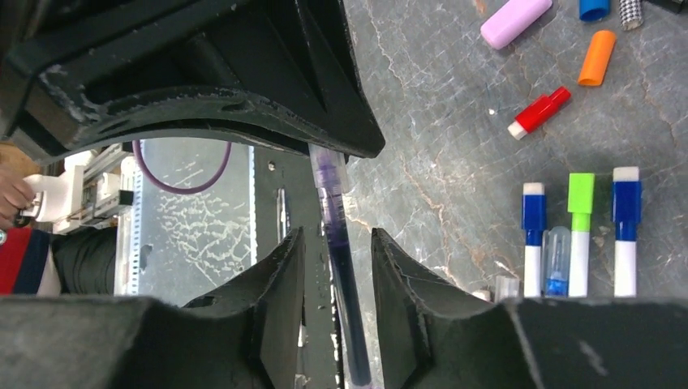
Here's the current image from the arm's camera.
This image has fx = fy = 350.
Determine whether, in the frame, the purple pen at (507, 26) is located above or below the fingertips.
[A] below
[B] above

B

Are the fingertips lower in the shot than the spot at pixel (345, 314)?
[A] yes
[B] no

B

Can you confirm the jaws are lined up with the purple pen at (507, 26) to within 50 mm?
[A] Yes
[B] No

B

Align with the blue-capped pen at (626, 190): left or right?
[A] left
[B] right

B

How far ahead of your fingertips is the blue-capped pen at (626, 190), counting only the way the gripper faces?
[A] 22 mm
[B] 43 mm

B

